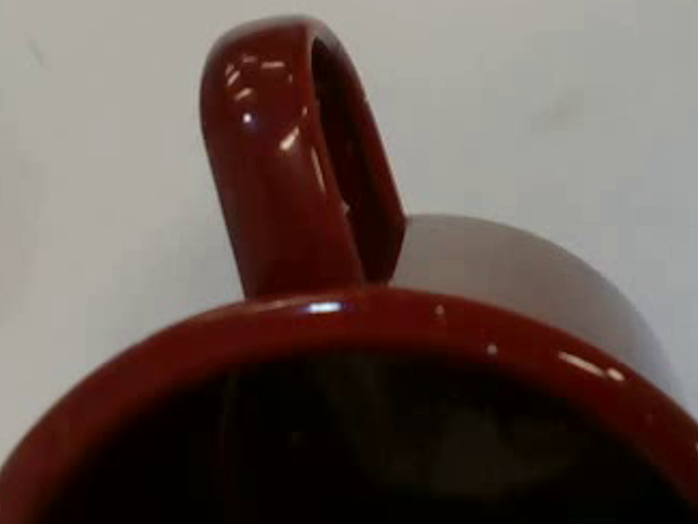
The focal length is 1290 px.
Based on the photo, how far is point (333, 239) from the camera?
0.133 meters

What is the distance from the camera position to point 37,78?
39.5 cm

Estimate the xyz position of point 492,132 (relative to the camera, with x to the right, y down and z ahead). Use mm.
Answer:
(37, -33, 329)

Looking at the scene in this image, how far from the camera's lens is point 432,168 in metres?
0.334

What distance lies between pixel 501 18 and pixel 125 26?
11.6 centimetres

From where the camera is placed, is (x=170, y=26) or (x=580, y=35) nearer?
(x=580, y=35)

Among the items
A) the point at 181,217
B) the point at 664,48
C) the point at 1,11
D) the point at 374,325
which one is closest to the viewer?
the point at 374,325

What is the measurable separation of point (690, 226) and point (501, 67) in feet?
0.216

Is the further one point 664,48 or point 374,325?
point 664,48

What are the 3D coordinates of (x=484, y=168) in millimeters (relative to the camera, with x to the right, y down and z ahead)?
(34, -24, 328)

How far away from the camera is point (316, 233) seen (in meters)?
0.133

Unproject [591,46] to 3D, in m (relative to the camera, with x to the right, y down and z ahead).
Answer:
(0.061, -0.054, 0.322)

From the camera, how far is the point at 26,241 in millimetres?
384

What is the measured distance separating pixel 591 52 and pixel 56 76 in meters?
0.162

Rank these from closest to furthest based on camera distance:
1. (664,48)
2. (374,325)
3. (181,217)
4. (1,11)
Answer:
(374,325), (664,48), (181,217), (1,11)

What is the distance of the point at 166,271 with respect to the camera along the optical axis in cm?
36.2

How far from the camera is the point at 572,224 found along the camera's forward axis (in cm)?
31.4

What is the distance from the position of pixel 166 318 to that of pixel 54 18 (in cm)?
10.3

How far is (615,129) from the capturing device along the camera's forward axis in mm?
315

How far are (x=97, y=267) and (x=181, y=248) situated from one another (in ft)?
0.088

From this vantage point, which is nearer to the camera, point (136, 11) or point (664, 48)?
point (664, 48)

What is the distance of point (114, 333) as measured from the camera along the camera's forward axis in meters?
0.365

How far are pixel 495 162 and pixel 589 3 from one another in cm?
4.7
